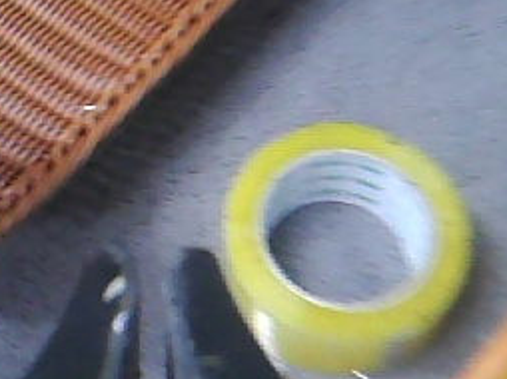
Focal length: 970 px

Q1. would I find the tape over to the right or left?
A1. right

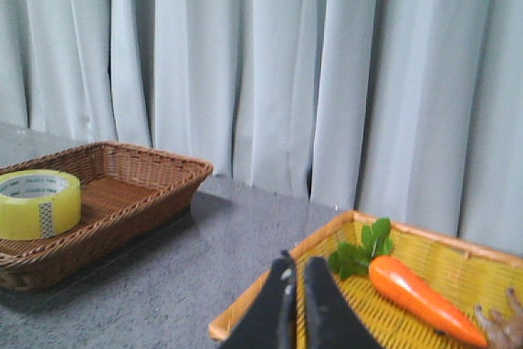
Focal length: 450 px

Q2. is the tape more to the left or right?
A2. left

